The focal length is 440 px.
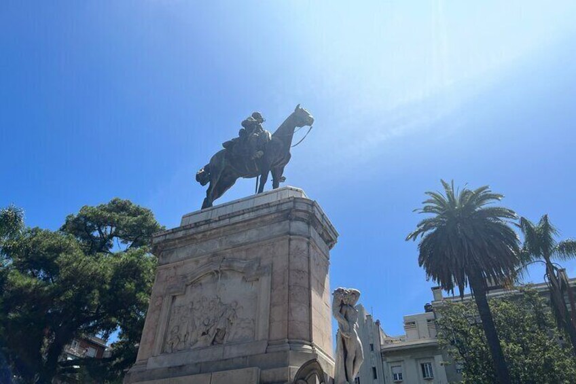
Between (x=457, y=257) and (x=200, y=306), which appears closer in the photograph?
(x=200, y=306)

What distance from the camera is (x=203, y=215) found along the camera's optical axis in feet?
41.2

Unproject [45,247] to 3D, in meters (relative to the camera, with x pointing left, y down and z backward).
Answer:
(11.77, 2.68, -21.17)

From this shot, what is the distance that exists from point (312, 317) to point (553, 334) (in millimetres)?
30538

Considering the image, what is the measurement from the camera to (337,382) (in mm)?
8250

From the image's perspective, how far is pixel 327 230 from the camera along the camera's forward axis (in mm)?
11531

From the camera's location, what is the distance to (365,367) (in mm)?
40938

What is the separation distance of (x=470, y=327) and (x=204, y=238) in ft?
77.9

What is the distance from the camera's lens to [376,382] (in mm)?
39906

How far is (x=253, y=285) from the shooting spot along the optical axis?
10.1 m

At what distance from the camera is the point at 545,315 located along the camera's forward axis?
2905cm

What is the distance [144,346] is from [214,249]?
2.86 metres

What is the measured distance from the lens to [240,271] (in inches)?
409

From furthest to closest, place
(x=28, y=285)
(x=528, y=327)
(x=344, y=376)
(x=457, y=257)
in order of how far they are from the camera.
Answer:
(x=528, y=327)
(x=457, y=257)
(x=28, y=285)
(x=344, y=376)

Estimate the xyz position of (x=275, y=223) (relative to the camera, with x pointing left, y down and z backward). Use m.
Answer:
(0.31, 0.77, -10.76)

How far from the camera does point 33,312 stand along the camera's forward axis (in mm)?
19031

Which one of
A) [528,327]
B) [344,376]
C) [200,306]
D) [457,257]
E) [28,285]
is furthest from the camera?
[528,327]

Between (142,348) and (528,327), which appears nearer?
(142,348)

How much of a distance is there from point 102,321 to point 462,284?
18386mm

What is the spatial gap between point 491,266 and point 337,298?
659 inches

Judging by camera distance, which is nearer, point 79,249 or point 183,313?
point 183,313

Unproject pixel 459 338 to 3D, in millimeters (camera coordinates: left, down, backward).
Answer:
(-11552, 9837, -29328)

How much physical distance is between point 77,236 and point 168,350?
19013mm
